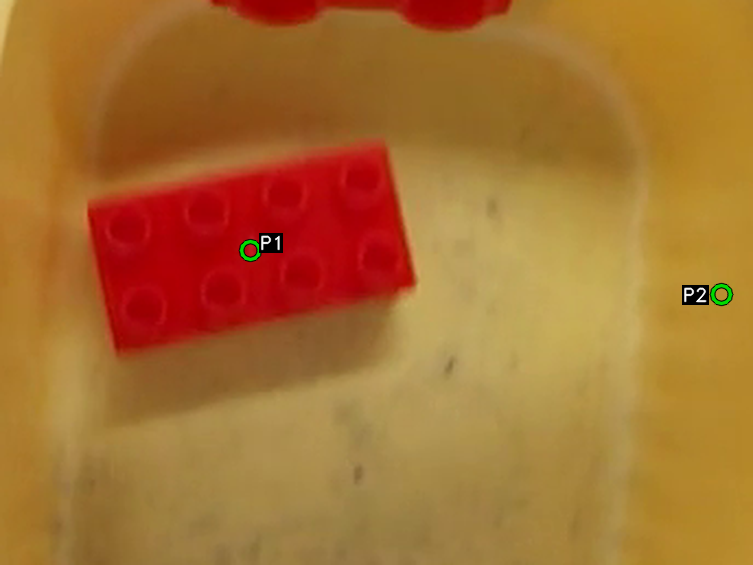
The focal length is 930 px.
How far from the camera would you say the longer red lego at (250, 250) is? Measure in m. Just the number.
0.177
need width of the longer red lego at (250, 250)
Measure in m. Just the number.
0.029
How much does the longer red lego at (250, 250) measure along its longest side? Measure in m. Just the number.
0.060
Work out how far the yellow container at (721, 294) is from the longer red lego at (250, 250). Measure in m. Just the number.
0.102
